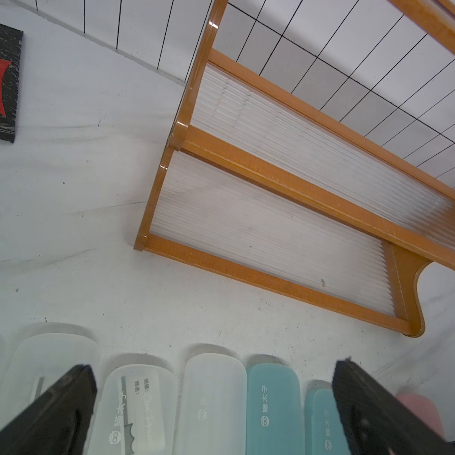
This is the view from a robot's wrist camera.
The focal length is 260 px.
[request] gripper-frame offset to the teal case seen at x=276, y=436?
[reply] Right by 82mm; down by 246mm; forward by 98mm
